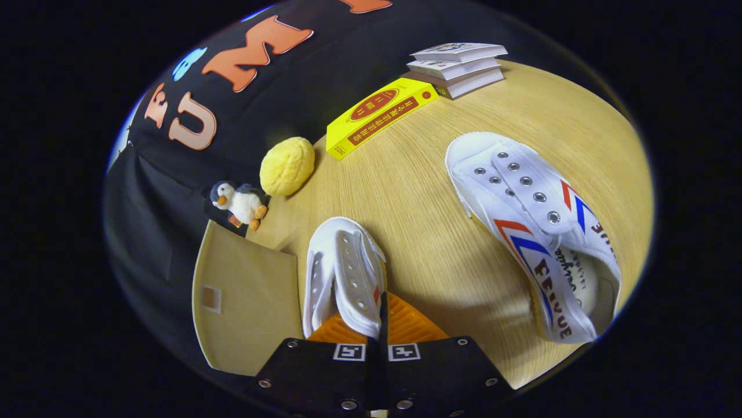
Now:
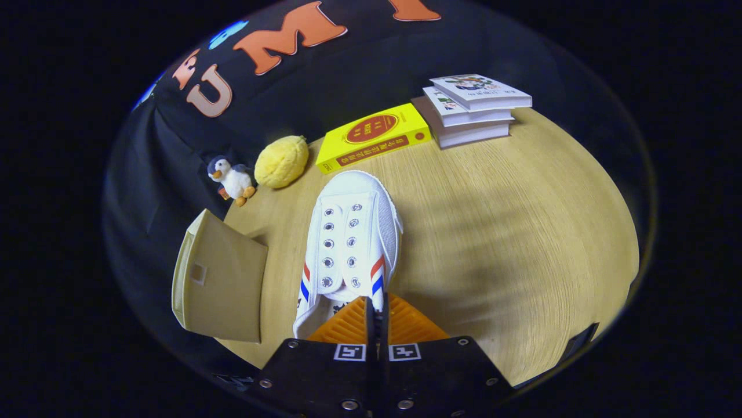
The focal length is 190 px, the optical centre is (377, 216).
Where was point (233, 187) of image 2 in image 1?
[242, 211]
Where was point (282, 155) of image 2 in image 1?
[286, 153]
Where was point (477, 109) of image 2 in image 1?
[468, 60]
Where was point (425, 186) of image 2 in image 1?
[459, 129]
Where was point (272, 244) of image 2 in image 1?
[299, 253]
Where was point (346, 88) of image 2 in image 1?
[330, 84]
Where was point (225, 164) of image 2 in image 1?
[228, 187]
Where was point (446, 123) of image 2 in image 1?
[447, 76]
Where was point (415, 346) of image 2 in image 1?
on the gripper
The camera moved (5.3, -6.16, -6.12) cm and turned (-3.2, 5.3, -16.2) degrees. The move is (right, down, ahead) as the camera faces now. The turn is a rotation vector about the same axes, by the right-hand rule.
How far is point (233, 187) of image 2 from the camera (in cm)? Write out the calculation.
Match in image 1: (242, 211)
Lens distortion: too large to triangulate
Estimated depth ≈ 51.5 cm
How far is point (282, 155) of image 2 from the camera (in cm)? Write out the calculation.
Match in image 1: (286, 153)
Lens distortion: too large to triangulate
Estimated depth ≈ 39.6 cm
